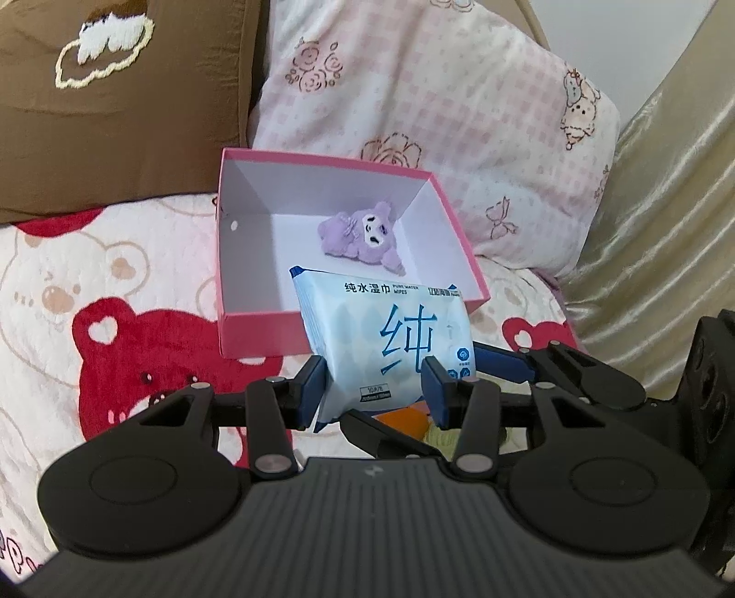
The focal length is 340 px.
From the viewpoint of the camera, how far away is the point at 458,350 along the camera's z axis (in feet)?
0.618

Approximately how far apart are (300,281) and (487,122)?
0.417m

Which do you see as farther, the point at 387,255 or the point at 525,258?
the point at 525,258

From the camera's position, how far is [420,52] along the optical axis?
0.368 m

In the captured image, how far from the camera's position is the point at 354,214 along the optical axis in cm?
47.6

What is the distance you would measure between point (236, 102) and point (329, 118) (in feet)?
0.408

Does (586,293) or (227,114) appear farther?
(586,293)

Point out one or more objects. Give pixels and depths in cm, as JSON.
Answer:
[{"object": "purple plush toy", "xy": [363, 232], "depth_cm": 45.4}, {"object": "open pink cardboard box", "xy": [257, 329], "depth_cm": 28.0}]

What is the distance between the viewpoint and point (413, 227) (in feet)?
1.678

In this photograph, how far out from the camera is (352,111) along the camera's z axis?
1.345 feet

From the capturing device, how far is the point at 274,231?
0.444 m

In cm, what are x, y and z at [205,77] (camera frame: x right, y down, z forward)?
(-19.5, -24.3, 31.6)

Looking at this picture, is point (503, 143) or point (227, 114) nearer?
point (227, 114)

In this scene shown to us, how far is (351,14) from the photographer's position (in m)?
0.316

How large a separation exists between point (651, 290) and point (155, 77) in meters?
1.045

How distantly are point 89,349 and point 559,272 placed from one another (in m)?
0.784

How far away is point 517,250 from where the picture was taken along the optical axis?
567 mm

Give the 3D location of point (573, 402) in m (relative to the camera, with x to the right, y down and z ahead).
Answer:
(0.056, 0.033, 0.078)
